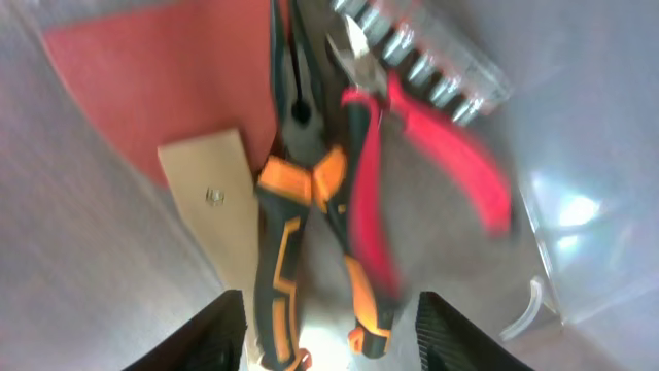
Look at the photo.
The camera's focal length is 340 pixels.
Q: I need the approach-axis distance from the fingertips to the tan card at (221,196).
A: 53 millimeters
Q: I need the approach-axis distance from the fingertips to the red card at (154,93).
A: 67 millimeters
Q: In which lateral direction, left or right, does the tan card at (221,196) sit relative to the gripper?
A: left
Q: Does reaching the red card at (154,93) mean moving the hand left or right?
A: left
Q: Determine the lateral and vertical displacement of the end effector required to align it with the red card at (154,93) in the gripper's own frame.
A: 71 millimeters to the left, then 48 millimeters up
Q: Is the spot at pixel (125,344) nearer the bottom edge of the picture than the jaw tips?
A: yes
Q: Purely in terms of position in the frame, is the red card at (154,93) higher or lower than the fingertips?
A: higher
